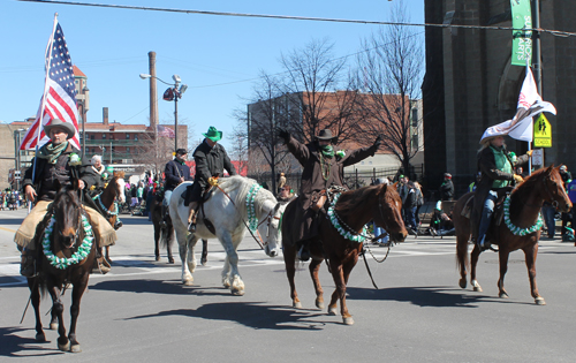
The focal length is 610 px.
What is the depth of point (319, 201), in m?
7.699
